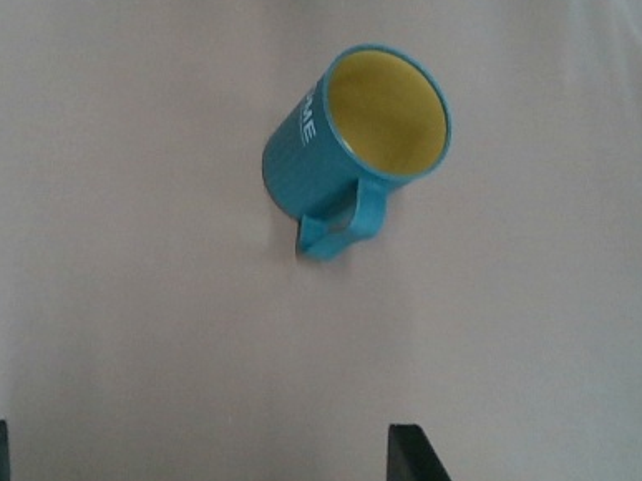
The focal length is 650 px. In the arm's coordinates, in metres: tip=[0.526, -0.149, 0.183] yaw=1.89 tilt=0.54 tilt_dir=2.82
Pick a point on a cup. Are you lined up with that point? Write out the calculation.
Cup: at (365, 133)
Spot straight below the gripper: (101, 428)
Gap right in the picture ≈ 0.155 m
Gap up in the picture ≈ 0.175 m
Picture right, in the arm's axes = (cos(yaw), sin(yaw)) = (cos(1.89), sin(1.89)) = (-0.314, 0.949)
Picture up, in the arm's axes = (-sin(yaw), cos(yaw)) = (-0.949, -0.314)
Move = gap right × picture right + gap up × picture up = 0.155 × (-0.314, 0.949) + 0.175 × (-0.949, -0.314) = (-0.215, 0.092) m
Goal = tip + move = (0.526, -0.149) + (-0.215, 0.092) = (0.311, -0.057) m
Length of the move = √((-0.215)² + 0.092²) = 0.234 m
Lined up (within 0.02 m)? 0.234 ≥ 0.02, so no
